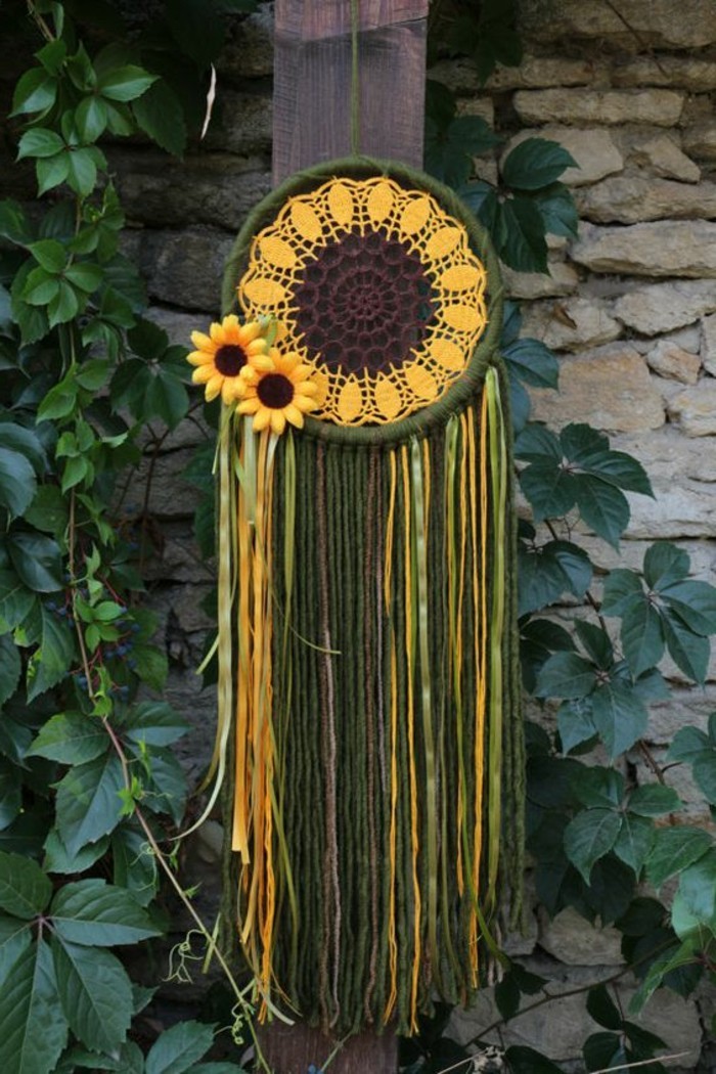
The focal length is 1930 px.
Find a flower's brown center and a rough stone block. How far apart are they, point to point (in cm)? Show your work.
Flower's brown center: pixel (363, 303), depth ≈ 138.1 cm
Rough stone block: pixel (598, 107), depth ≈ 172.6 cm
Difference in the image plane ≈ 30.2 cm
Depth difference = 172.6 − 138.1 = 34.5 cm
Total distance = √(difference in the image plane² + depth difference²) = √(30.2² + 34.5²) = 45.9 cm
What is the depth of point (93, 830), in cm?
144.1
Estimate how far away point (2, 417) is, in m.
1.47
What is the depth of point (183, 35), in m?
1.58
